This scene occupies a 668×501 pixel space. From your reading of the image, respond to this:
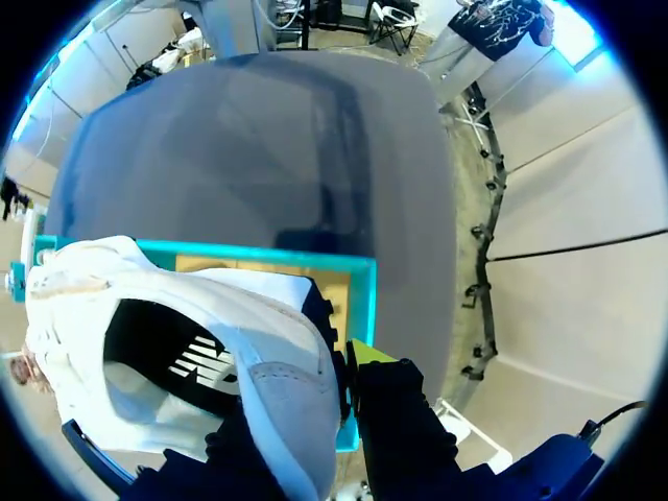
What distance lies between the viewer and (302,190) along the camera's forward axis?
415 mm

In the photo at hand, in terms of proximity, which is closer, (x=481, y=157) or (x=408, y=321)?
(x=408, y=321)

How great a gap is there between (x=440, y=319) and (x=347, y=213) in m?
0.30

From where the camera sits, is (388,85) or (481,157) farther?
(481,157)

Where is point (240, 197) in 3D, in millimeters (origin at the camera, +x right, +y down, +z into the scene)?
(-181, -115, 402)

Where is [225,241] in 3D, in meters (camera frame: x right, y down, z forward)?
(-0.205, -0.027, 0.391)

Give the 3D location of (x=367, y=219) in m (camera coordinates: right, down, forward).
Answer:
(0.070, -0.070, 0.421)

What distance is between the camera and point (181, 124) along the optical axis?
1.323 ft

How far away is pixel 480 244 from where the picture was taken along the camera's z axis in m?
1.29

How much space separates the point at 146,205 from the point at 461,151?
6.181ft

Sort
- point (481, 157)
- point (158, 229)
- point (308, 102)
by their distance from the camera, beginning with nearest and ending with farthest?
point (158, 229)
point (308, 102)
point (481, 157)

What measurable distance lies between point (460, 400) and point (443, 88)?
7.558ft

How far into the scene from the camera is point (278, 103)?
0.43m

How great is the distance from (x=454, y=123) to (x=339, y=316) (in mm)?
1863

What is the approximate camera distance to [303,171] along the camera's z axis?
1.373ft

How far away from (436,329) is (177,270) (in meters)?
0.56

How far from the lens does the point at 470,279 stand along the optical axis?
1264mm

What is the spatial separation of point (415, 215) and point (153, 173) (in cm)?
62.9

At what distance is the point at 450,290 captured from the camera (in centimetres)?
42.6

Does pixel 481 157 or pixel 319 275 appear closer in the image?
pixel 319 275

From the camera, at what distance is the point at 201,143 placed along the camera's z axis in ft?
1.33

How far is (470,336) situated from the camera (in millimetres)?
1230

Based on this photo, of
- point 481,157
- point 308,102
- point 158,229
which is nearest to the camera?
point 158,229
